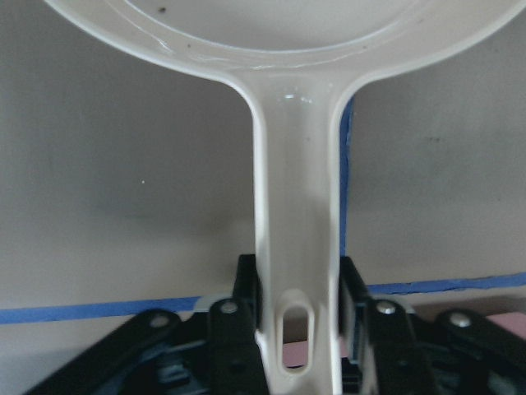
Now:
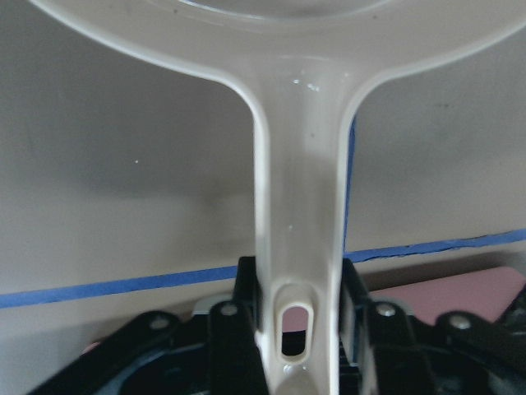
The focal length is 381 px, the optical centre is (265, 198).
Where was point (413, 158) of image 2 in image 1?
[409, 189]
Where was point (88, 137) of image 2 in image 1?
[101, 157]
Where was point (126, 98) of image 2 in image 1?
[138, 123]
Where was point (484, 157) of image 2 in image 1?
[482, 191]
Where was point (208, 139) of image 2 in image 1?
[209, 163]
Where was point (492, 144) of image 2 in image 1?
[489, 178]
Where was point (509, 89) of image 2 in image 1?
[499, 125]
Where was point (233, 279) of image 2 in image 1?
hidden
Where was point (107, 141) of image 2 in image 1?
[118, 162]
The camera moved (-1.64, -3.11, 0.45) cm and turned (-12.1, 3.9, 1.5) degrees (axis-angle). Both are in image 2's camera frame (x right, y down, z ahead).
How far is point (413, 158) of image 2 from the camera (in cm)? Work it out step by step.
Same point in image 1: (409, 189)
Lens distortion: small
Without the rotation = (409, 189) rotated by (12.1, -3.9, -1.5) degrees = (382, 105)
Disparity in y = 105 - 158 = -53 px
Pixels from centre = 105 - 198 = -93 px
Depth = (focal length * move down - pixels from centre * move ahead) / disparity = (381 * (-3.11) - (-93) * 0.45) / (-53) = (-1184.91 - (-41.85)) / (-53) = -1143.06 / (-53) = 21.6 cm
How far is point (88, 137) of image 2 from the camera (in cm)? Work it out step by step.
Same point in image 1: (101, 157)
Lens distortion: small
Without the rotation = (101, 157) rotated by (12.1, -3.9, -1.5) degrees = (58, 75)
Disparity in y = 75 - 137 = -62 px
Pixels from centre = 75 - 198 = -123 px
Depth = (focal length * move down - pixels from centre * move ahead) / disparity = (381 * (-3.11) - (-123) * 0.45) / (-62) = (-1184.91 - (-55.35)) / (-62) = -1129.56 / (-62) = 18.2 cm
